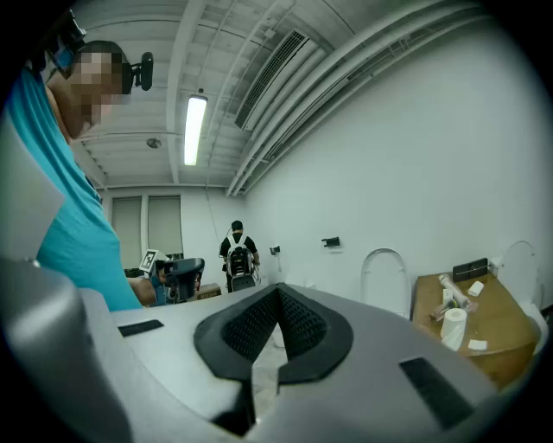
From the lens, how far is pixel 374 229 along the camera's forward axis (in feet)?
3.34

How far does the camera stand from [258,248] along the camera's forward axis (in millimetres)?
2803

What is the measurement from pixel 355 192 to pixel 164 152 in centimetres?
276.9

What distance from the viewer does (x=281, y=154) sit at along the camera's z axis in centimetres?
189.1

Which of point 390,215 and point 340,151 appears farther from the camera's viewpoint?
point 340,151

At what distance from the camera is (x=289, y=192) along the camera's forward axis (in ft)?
6.29

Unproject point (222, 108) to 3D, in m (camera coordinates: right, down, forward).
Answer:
(-0.712, -1.420, 1.290)

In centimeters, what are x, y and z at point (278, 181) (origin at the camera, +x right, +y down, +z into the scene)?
(1.0, -63.6, 211.2)

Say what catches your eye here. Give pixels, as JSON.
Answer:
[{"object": "backpack", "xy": [235, 255]}]

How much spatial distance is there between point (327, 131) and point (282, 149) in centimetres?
74.3

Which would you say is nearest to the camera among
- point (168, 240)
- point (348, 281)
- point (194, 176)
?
point (348, 281)

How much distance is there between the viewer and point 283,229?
208.3 centimetres

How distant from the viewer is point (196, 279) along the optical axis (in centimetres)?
28.6

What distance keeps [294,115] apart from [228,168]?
177.3cm

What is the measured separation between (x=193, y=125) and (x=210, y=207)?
1.91m

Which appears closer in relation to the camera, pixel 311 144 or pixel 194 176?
pixel 311 144

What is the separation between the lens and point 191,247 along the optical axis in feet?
7.69

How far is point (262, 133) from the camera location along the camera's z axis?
1.49 m
